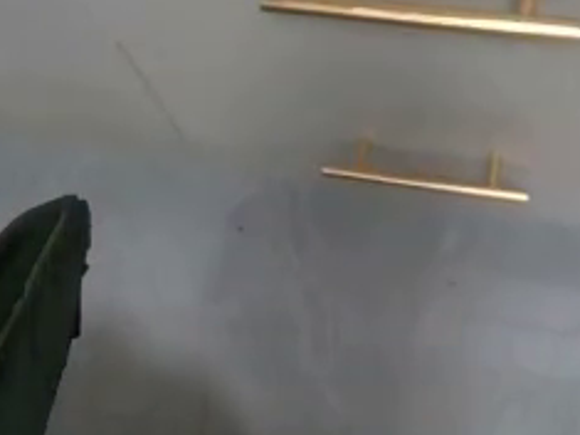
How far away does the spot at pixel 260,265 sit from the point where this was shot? 0.806 metres
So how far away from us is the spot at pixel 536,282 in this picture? 0.750 metres
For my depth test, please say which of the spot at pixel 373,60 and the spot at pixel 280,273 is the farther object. The spot at pixel 280,273
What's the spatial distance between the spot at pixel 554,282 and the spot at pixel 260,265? 0.285 metres
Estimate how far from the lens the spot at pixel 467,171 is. 0.598 metres
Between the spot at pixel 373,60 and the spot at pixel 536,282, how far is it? 0.366 metres
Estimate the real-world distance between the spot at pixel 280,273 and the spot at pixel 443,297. 0.161 metres
